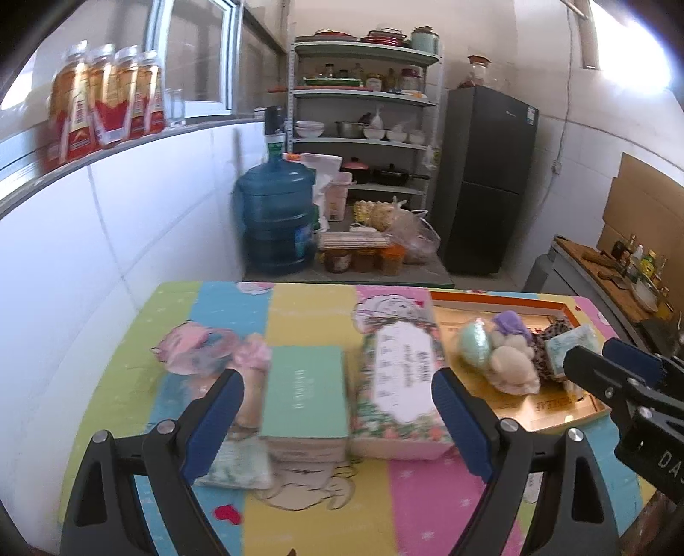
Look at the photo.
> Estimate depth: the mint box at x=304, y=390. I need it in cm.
19.7
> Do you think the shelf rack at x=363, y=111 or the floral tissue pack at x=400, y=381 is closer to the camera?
floral tissue pack
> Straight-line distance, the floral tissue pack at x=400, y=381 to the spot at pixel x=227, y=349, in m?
0.165
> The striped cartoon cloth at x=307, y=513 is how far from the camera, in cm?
16.7
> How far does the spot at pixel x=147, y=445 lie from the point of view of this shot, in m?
0.054
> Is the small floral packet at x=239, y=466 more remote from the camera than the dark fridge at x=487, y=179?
no
